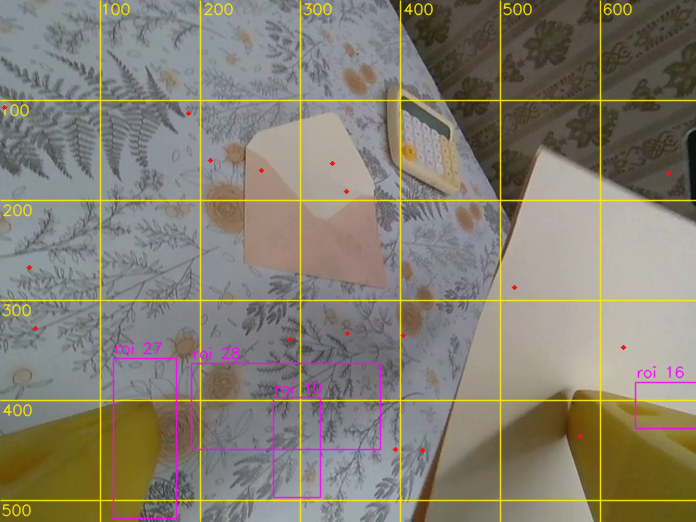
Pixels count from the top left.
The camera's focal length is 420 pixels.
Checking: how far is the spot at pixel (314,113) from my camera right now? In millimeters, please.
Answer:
466mm
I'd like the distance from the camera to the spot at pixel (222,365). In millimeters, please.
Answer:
303mm
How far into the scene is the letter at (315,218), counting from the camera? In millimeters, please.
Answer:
413mm
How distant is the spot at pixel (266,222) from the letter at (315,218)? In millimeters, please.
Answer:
57mm
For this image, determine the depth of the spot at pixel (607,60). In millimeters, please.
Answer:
602mm
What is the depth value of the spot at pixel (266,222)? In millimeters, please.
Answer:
373mm
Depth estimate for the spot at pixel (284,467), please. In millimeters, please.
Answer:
308mm
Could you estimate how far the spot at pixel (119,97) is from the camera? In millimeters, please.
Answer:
320mm
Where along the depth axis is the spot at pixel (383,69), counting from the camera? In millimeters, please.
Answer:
598mm
